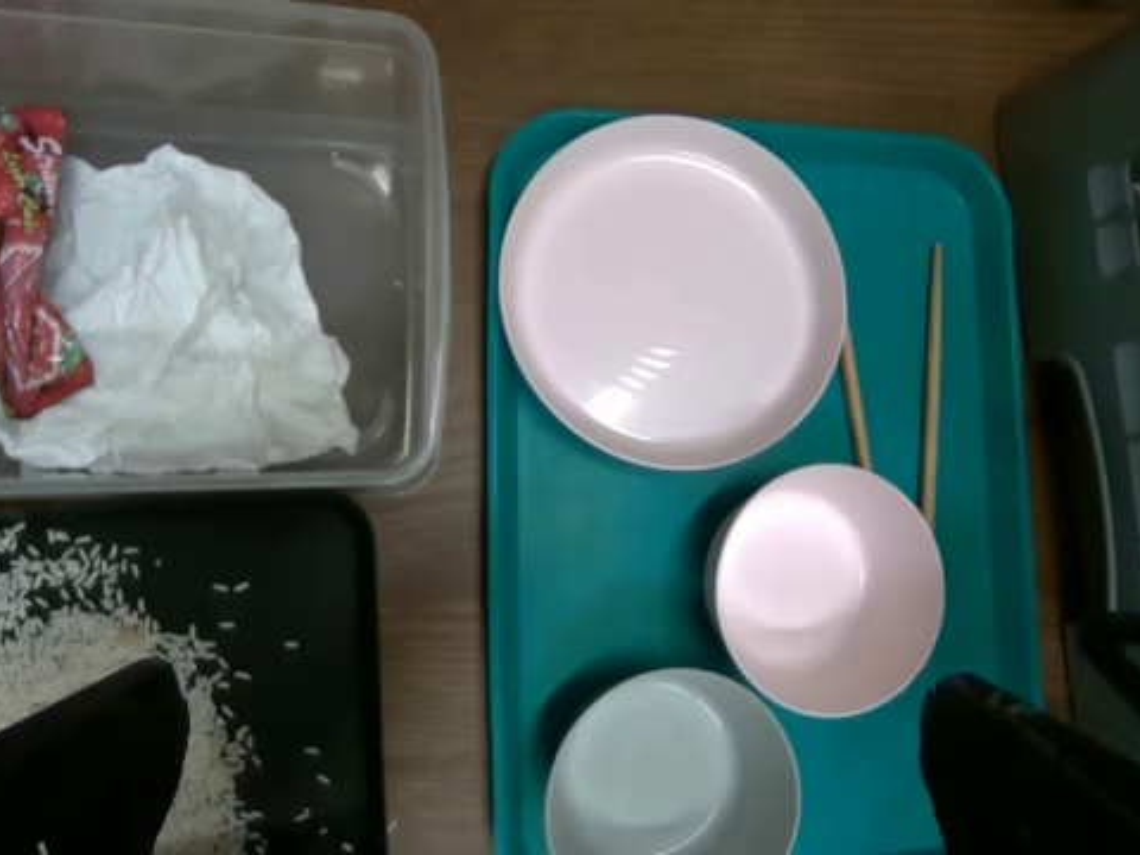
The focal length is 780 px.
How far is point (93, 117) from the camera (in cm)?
36.7
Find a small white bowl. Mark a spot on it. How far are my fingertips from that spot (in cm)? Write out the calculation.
Where the fingertips would meet: at (550, 703), depth ≈ 9.5 cm
Small white bowl: at (675, 773), depth ≈ 39.0 cm
Ahead = object depth − fingertip depth = 39.0 − 9.5 = 29.5 cm
Right of the fingertips ≈ 6.0 cm
Down from the fingertips ≈ 14.0 cm
Distance = √(ahead² + right² + down²) = √(29.5² + 6.0² + 14.0²) = 33.2 cm
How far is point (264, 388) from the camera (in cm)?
35.0
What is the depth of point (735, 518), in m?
0.362
